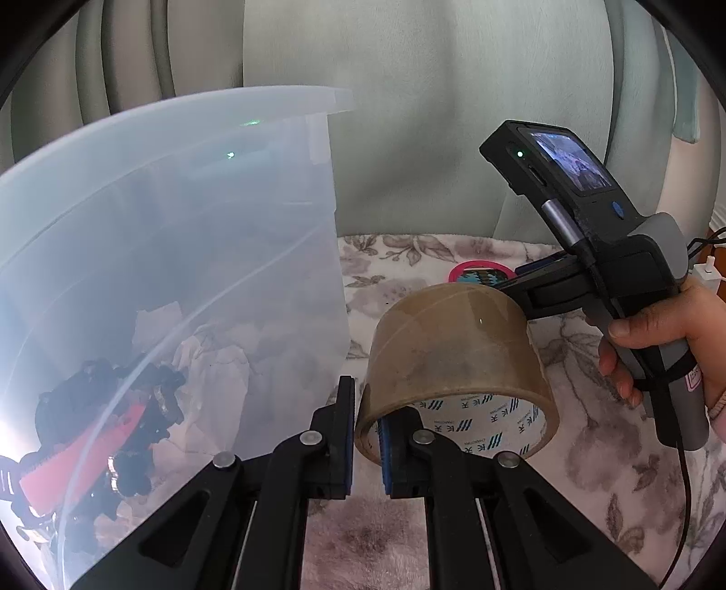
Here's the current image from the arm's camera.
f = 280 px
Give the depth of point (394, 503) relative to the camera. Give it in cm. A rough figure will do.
12 cm.
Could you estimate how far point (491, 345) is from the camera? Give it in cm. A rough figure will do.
9 cm.
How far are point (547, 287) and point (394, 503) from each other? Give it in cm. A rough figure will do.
13 cm.
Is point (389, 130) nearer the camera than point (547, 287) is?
Nope.
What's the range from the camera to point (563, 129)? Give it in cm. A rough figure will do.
11 cm.
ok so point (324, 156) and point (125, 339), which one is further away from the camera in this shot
Point (324, 156).
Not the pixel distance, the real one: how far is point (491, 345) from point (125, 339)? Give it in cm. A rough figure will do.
11 cm.
